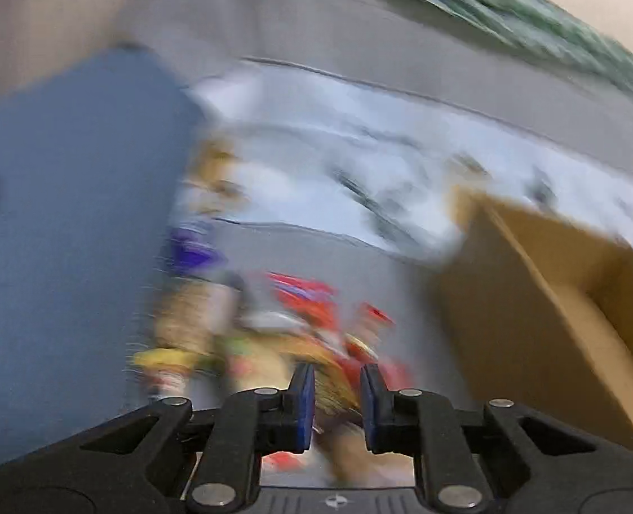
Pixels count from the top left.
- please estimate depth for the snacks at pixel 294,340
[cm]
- 31.7 centimetres
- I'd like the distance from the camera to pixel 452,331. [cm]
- 42.1 centimetres
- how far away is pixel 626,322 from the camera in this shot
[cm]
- 45.7 centimetres
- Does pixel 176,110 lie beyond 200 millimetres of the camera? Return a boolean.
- true
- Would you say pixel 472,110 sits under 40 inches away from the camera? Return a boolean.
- true
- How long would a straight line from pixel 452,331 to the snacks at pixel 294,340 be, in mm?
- 192 millimetres
